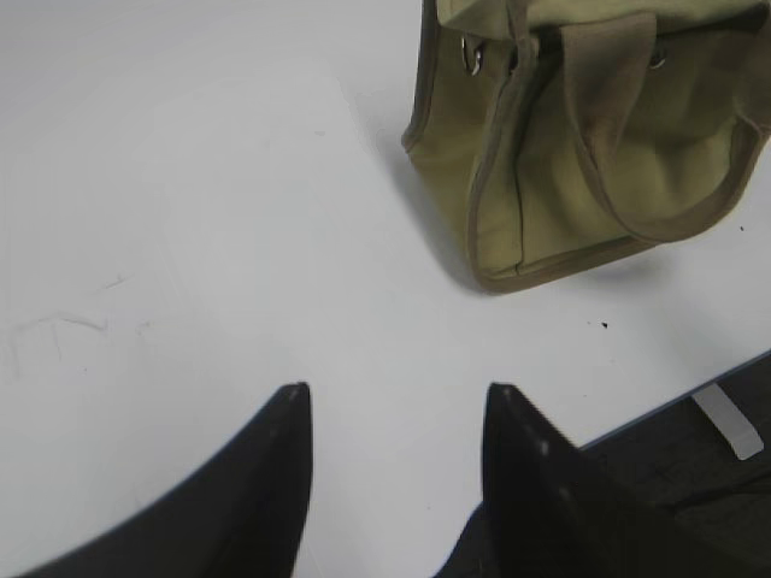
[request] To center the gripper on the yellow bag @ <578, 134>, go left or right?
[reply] right
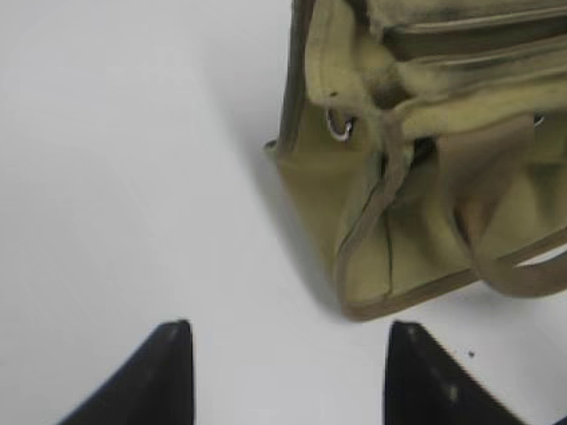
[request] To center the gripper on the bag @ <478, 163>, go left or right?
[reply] right
